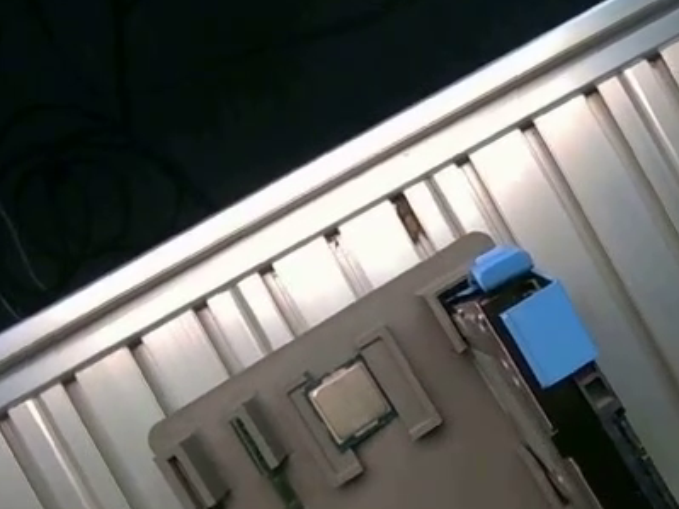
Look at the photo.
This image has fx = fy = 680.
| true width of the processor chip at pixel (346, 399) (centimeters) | 3.1 |
